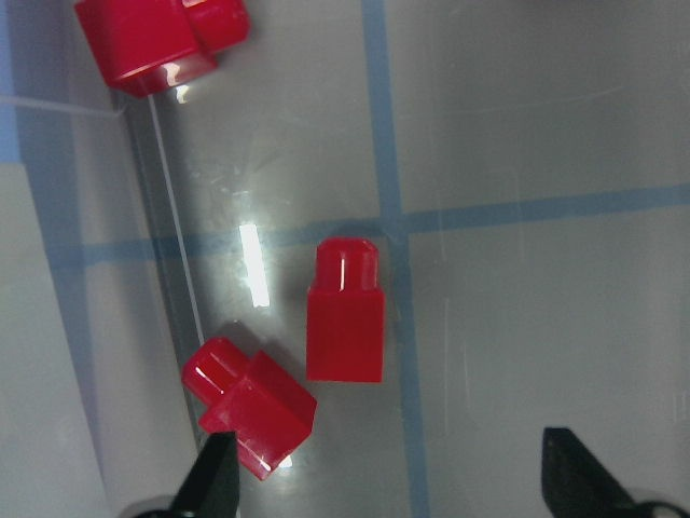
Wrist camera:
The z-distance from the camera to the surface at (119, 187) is 21.2 centimeters.
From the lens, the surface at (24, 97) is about 16.2 centimeters away.
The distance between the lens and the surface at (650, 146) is 22.5 centimeters.
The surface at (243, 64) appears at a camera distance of 21.6 centimeters.
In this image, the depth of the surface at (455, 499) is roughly 25.1 centimeters.
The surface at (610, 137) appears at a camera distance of 22.4 centimeters.
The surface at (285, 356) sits 23.8 centimeters from the camera.
